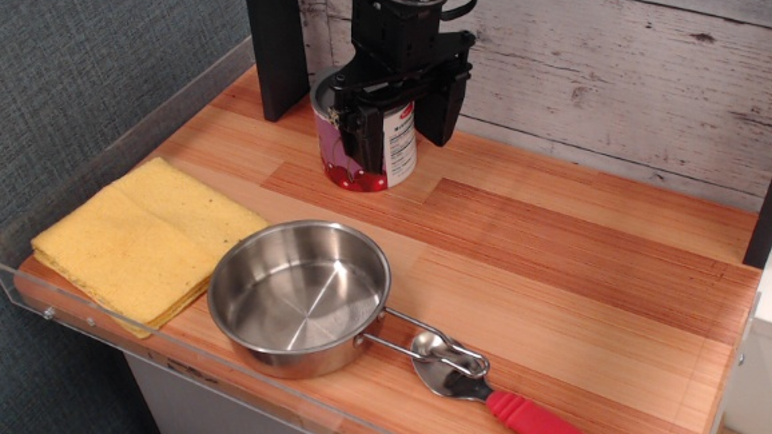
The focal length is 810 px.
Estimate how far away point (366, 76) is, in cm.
44.0
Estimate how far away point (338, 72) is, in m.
0.440
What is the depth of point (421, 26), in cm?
43.5
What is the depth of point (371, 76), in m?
0.441
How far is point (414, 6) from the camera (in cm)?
41.5
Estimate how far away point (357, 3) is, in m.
0.449
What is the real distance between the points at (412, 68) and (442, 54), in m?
0.026
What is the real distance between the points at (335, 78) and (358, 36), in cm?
3.9
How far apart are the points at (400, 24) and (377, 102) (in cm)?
4.9
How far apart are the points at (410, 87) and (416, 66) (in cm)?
2.1
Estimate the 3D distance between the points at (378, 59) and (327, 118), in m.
0.044
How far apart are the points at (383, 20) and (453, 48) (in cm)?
5.3
